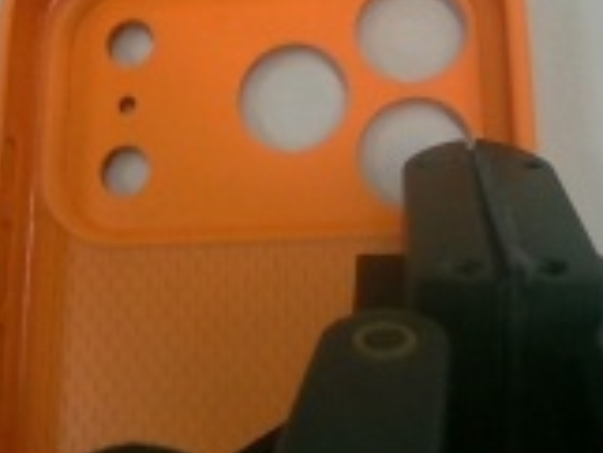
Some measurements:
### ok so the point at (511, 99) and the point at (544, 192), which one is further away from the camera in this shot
the point at (511, 99)

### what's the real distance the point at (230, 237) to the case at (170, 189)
approximately 1.2 cm

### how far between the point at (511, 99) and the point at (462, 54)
approximately 1.1 cm

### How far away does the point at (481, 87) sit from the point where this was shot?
approximately 11.8 cm

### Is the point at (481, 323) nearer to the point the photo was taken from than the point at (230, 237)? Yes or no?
yes

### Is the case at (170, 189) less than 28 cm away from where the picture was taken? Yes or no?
yes

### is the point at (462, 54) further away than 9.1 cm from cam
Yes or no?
yes

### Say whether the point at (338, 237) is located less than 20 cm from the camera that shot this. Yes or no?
yes

